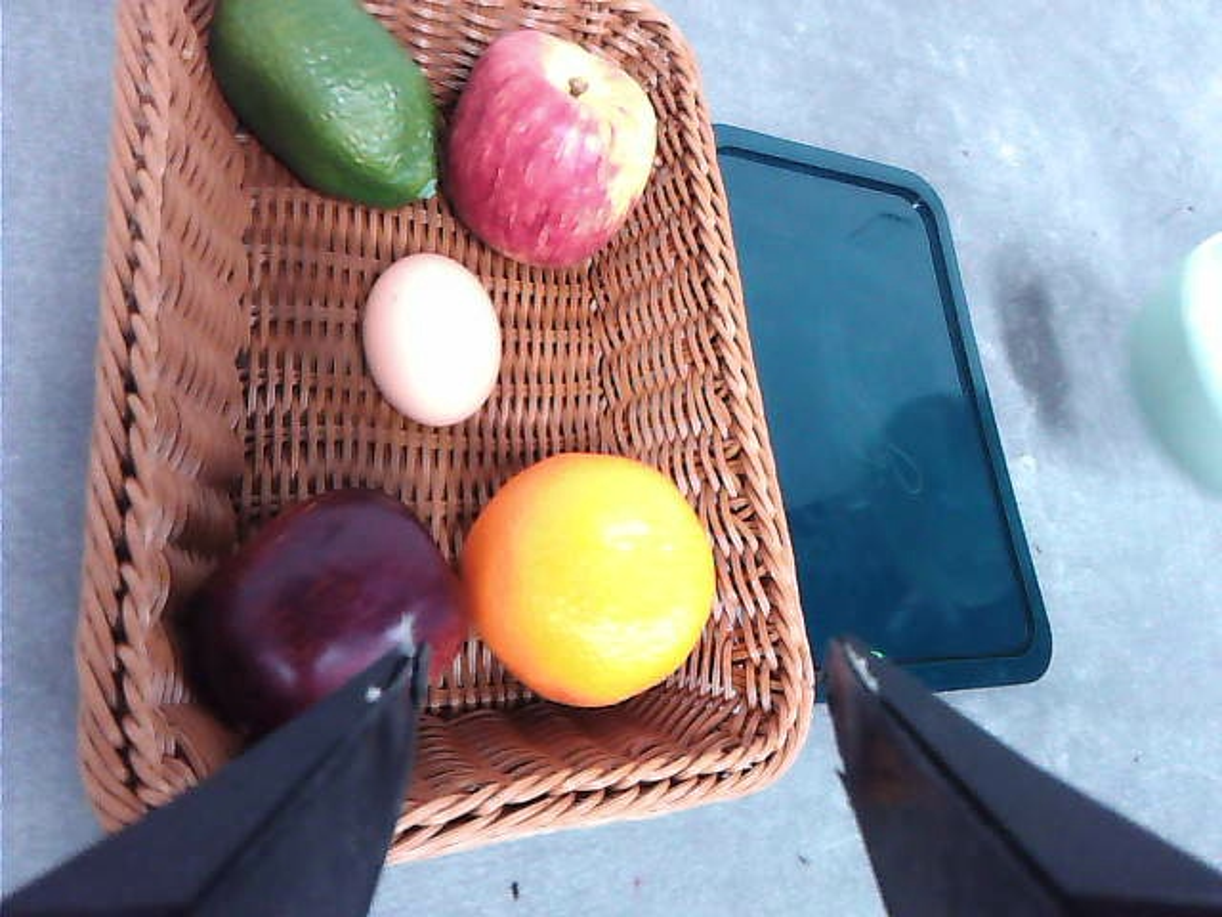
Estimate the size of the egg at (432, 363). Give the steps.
Physical size ≈ 5.6 cm
Edge pixels: (432, 255), (432, 425)
Size in the image = 425 − 255 = 170 px
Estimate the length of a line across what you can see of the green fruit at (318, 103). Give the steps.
Physical size ≈ 6.4 cm
Edge pixels: (231, 103), (432, 103)
Size in the image = 432 − 231 = 201 px
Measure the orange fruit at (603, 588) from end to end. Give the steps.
Physical size ≈ 7.3 cm
Edge pixels: (503, 488), (678, 663)
Size in the image = √((678 − 503)² + (663 − 488)²) = 247 px
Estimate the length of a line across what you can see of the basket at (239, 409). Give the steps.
Physical size ≈ 19.5 cm
Edge pixels: (94, 429), (764, 429)
Size in the image = 764 − 94 = 670 px
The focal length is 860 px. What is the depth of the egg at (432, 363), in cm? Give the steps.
Depth = focal length × physical size ÷ size in the image = 860 × 5.6 ÷ 170 = 28.3 cm
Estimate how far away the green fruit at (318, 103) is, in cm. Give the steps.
Depth = focal length × physical size ÷ size in the image = 860 × 6.4 ÷ 201 = 27.4 cm
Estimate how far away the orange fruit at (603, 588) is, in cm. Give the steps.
Depth = focal length × physical size ÷ size in the image = 860 × 7.3 ÷ 247 = 25.4 cm
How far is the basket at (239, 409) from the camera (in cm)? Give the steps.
Depth = focal length × physical size ÷ size in the image = 860 × 19.5 ÷ 670 = 25.0 cm
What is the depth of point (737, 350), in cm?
30.6
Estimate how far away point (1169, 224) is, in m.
0.605
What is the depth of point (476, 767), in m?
0.233
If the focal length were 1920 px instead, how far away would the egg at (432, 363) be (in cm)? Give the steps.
Depth = focal length × physical size ÷ size in the image = 1920 × 5.6 ÷ 170 = 63.2 cm
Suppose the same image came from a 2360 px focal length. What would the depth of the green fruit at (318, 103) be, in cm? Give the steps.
Depth = focal length × physical size ÷ size in the image = 2360 × 6.4 ÷ 201 = 75.1 cm
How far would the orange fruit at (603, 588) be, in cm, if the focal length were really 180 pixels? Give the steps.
Depth = focal length × physical size ÷ size in the image = 180 × 7.3 ÷ 247 = 5.3 cm
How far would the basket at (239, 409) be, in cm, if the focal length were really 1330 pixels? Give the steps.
Depth = focal length × physical size ÷ size in the image = 1330 × 19.5 ÷ 670 = 38.7 cm
